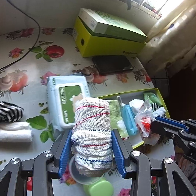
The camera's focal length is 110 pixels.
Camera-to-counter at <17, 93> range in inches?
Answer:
~9.5 in
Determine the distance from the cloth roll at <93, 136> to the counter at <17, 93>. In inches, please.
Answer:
~10.1 in
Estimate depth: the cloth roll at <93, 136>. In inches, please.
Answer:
~3.8 in
